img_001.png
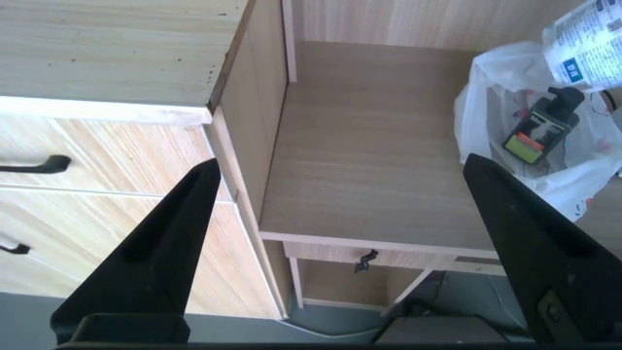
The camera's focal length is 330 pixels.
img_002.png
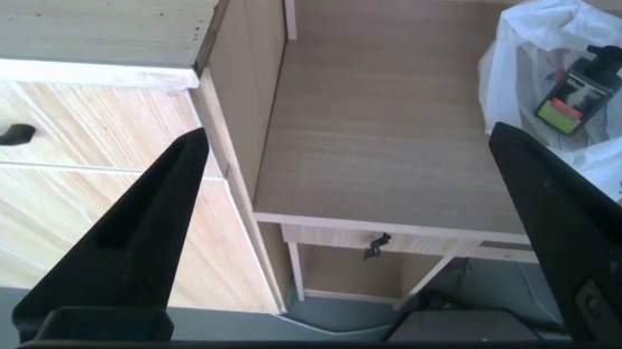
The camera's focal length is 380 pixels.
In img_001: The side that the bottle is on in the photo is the right.
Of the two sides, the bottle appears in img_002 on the right.
